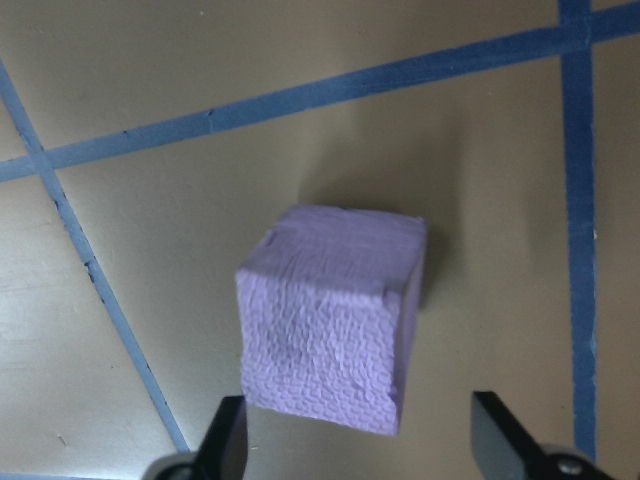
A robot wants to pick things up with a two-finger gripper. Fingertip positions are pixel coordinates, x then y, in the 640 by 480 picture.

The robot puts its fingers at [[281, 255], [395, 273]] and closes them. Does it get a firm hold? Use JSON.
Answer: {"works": false, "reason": "too_narrow"}

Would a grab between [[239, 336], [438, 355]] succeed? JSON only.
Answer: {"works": true}

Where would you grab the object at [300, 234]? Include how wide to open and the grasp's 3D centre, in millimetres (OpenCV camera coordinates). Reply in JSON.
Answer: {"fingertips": [[238, 257], [435, 356]], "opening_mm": 85, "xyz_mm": [5, 26, 178]}

